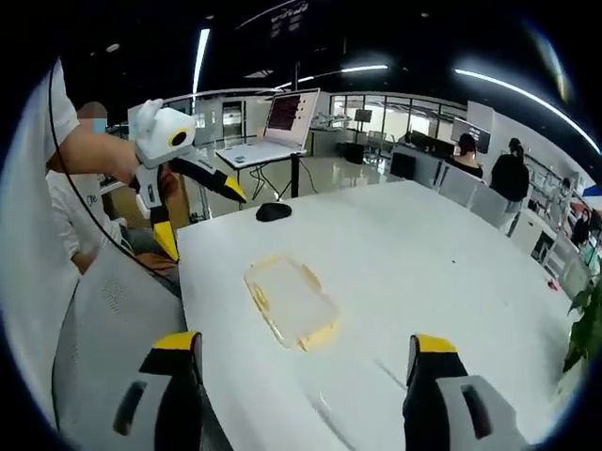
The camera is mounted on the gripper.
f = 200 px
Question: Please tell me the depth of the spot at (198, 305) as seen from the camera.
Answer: Close to 29.5 cm.

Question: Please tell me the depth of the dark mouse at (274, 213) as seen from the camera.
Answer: Close to 53.6 cm.

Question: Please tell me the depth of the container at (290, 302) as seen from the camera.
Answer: Close to 32.0 cm.

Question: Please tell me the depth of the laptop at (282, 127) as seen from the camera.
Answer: Close to 70.4 cm.

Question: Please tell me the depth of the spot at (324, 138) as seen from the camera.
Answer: Close to 461.5 cm.

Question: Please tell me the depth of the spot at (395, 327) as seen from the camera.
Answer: Close to 27.7 cm.

